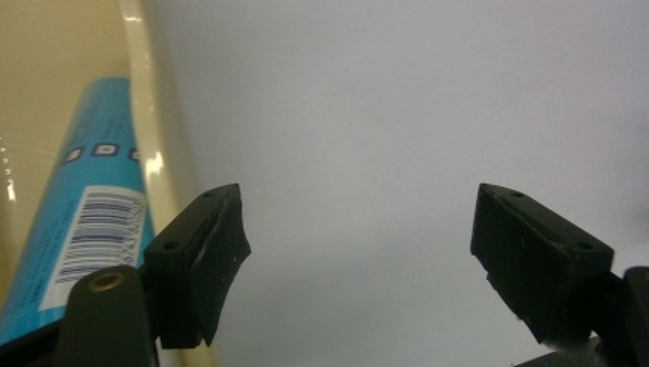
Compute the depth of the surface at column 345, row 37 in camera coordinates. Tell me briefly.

Maybe 32.1 cm.

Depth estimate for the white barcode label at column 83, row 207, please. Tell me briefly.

Close to 14.9 cm.

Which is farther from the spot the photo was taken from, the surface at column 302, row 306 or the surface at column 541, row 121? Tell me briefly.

The surface at column 541, row 121, it's more distant.

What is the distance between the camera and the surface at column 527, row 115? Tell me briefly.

That's 35.5 cm.

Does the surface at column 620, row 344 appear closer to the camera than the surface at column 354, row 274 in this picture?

Yes

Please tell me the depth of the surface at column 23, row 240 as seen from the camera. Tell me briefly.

Approximately 25.2 cm.

